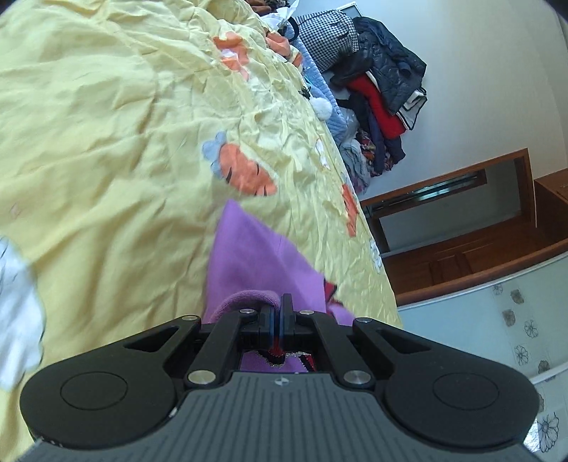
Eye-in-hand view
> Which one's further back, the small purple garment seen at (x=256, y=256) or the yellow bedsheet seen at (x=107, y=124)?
The small purple garment.
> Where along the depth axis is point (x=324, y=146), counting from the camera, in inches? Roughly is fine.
21 in.
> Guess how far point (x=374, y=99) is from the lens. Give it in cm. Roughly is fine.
155 cm.
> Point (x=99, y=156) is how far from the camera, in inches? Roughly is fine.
5 in.
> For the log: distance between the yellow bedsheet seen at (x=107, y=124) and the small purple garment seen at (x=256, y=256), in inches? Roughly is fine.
6 in.
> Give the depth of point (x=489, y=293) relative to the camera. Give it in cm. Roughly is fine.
119 cm.
